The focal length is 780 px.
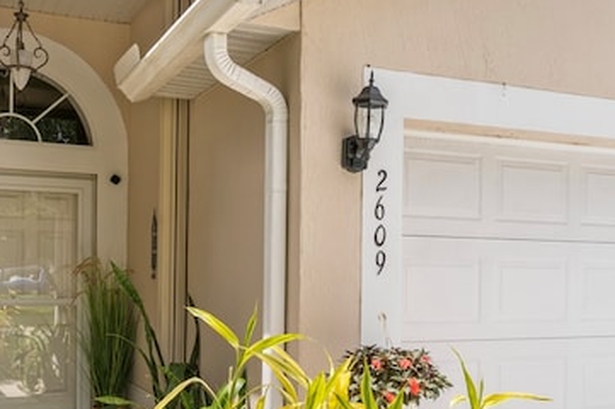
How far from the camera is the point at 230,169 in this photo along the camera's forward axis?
203 inches

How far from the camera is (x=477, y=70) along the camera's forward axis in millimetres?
4449

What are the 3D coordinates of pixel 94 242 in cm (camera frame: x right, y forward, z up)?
(-206, 751, -37)

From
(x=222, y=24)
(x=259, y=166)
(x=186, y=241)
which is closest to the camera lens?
(x=222, y=24)

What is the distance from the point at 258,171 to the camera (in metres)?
4.67

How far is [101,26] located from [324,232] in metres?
4.55

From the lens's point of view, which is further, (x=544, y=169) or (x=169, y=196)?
(x=169, y=196)

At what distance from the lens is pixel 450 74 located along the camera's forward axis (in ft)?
14.4

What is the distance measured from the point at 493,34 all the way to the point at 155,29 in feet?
10.6

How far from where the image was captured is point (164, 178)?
6.29 meters

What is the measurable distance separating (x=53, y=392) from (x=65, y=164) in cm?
218

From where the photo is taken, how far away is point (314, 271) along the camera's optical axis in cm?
399

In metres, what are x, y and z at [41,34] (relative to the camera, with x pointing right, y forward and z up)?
(-2.47, 7.38, 1.57)

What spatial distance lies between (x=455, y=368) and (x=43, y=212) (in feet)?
14.9

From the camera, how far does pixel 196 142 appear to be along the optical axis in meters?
5.92

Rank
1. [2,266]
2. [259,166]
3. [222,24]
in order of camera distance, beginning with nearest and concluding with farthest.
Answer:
[222,24] → [259,166] → [2,266]

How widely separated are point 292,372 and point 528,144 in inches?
122

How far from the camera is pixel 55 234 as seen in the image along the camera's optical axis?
24.5 feet

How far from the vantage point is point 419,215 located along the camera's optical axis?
4.48 metres

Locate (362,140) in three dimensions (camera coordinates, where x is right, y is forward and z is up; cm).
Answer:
(28, 400, 32)

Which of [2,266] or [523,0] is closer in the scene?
[523,0]

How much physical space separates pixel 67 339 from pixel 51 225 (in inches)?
43.7

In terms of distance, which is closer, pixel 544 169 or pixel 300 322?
pixel 300 322
